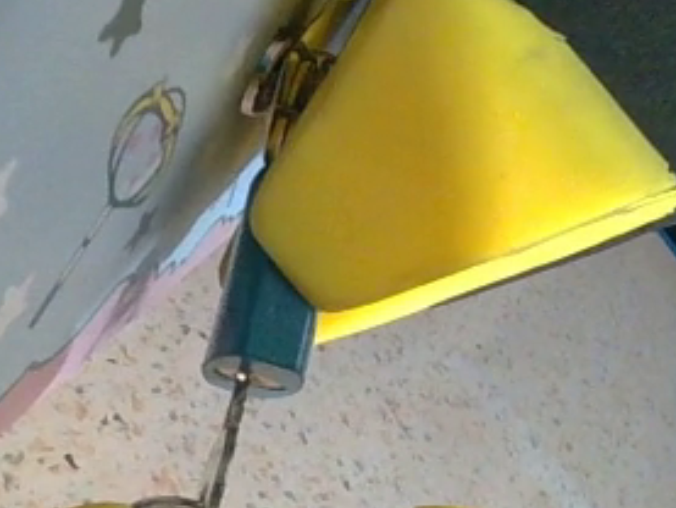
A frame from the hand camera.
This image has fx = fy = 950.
pixel (486, 416) z-depth	0.33 m
pixel (420, 255) camera distance	0.10 m
less depth (pixel (364, 453) vs pixel (142, 404))	pixel (142, 404)
pixel (264, 247) distance from lens	0.10 m
distance camera to pixel (274, 391)	0.11 m
estimated depth of pixel (159, 472)	0.20 m
